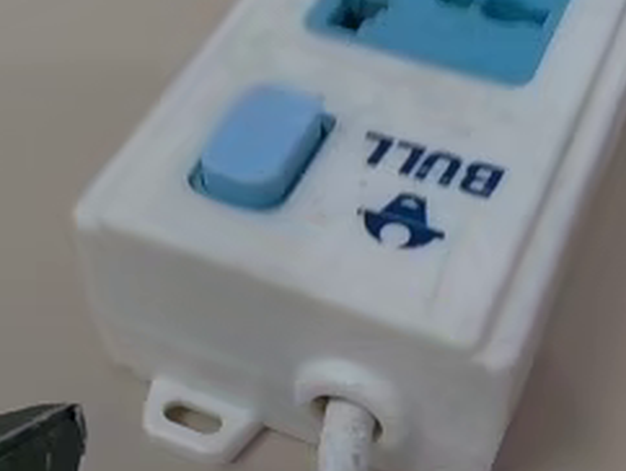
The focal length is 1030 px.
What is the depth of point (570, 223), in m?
0.144
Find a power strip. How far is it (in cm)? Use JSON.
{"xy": [340, 210], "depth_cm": 13.9}
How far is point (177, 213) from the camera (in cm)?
13.8
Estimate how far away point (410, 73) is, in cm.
15.6
